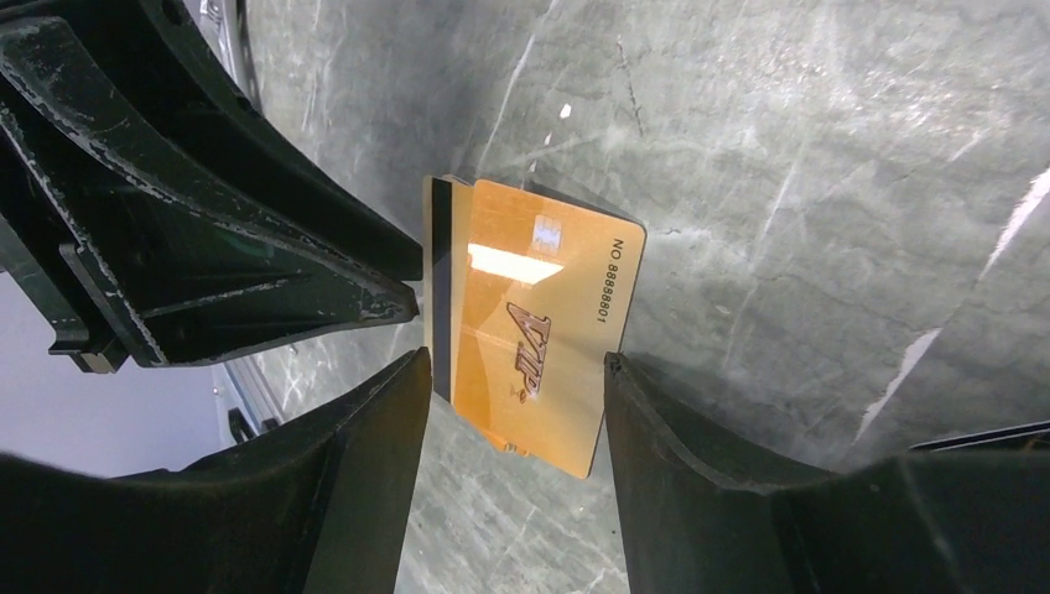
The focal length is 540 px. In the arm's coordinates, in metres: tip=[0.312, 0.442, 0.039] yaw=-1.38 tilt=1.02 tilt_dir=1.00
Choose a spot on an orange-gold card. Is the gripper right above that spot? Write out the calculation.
Orange-gold card: pixel (552, 253)
Spot straight below the gripper: (562, 347)
Gap right in the picture ≈ -0.004 m
Gap up in the picture ≈ 0.028 m
Picture right, in the arm's axes = (cos(yaw), sin(yaw)) = (cos(-1.38), sin(-1.38)) = (0.190, -0.982)
Picture up, in the arm's axes = (-sin(yaw), cos(yaw)) = (0.982, 0.190)
Move = gap right · picture right + gap up · picture up = -0.004 · (0.190, -0.982) + 0.028 · (0.982, 0.190) = (0.027, 0.009) m
New position = tip + move = (0.312, 0.442) + (0.027, 0.009) = (0.339, 0.451) m
Length of the move = √(0.027² + 0.009²) = 0.028 m
Lined up (within 0.02 m)? 0.028 ≥ 0.02, so no
